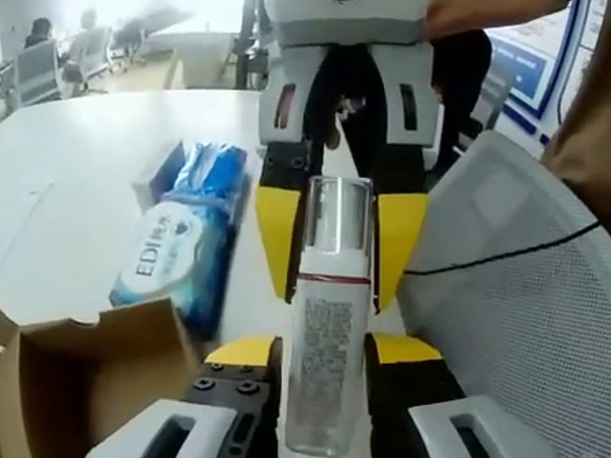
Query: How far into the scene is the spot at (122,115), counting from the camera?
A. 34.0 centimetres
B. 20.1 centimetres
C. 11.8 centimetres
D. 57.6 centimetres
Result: D. 57.6 centimetres
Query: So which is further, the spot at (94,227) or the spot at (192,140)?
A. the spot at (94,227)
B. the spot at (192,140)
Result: B. the spot at (192,140)
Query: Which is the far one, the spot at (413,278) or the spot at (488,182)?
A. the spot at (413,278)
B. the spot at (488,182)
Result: A. the spot at (413,278)
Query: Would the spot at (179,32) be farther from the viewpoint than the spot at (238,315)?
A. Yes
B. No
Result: A. Yes
